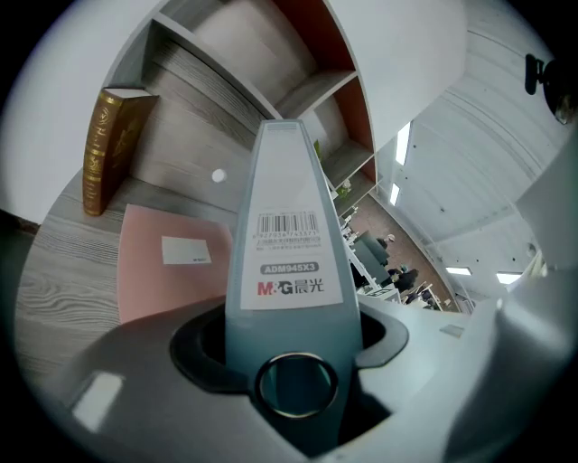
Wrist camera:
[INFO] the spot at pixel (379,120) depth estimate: 46.9cm.
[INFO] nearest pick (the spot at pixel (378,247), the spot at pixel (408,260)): The spot at pixel (378,247).
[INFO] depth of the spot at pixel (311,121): 37.0cm.
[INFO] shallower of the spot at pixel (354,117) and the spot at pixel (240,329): The spot at pixel (240,329).
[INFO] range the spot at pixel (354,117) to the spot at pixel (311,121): 14.1cm.
